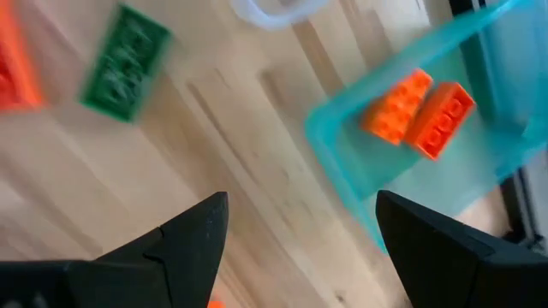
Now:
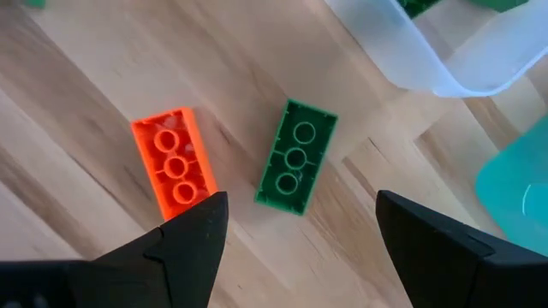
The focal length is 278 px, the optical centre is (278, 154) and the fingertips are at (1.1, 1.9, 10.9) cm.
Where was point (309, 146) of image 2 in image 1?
[146, 59]
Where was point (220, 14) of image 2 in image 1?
out of view
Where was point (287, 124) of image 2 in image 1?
[119, 31]
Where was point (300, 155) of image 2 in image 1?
[132, 65]
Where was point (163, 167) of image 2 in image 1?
out of view
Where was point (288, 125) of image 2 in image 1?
[122, 33]
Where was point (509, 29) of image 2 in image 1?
out of view
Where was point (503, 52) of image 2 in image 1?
out of view
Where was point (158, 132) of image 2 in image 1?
out of view
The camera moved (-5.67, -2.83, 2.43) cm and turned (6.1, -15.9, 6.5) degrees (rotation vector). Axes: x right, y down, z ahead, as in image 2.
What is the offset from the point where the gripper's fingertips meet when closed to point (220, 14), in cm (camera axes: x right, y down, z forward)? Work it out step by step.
In image 1: out of view, so can't triangulate
Depth by eye ≈ 17.2 cm
Right of the camera = (x - centre x) * depth / focal length = (220 - 278) * 17.2 / 278 = -3.6 cm
Down from the camera = (y - centre y) * depth / focal length = (14 - 154) * 17.2 / 278 = -8.7 cm
From the fingertips = (right, down, depth) - fingertips = (-3.6, -8.7, 17.2) - (1.1, 1.9, 10.9) = (-4.7, -10.6, 6.3) cm
Between the fingers? no
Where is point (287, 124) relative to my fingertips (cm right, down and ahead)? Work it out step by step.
In image 1: (119, 31)
Lens distortion: small
Without the rotation = (119, 31) rotated by (-6.1, 15.9, -6.5) degrees = (204, 88)
Shift in x = 204 - 287 = -83 px
Pixels from centre = 204 - 278 = -74 px
Depth = (focal length * move right - pixels from centre * move ahead) / shift = (278 * (-5.67) - (-74) * 2.43) / (-83) = (-1576.26 - (-179.82)) / (-83) = -1396.44 / (-83) = 16.8 cm
Right of the camera = (x - centre x) * depth / focal length = (287 - 278) * 16.8 / 278 = 0.5 cm
Down from the camera = (y - centre y) * depth / focal length = (124 - 154) * 16.8 / 278 = -1.8 cm
From the fingertips = (right, down, depth) - fingertips = (0.5, -1.8, 16.8) - (1.1, 1.9, 10.9) = (-0.6, -3.7, 5.9) cm
Between the fingers? no
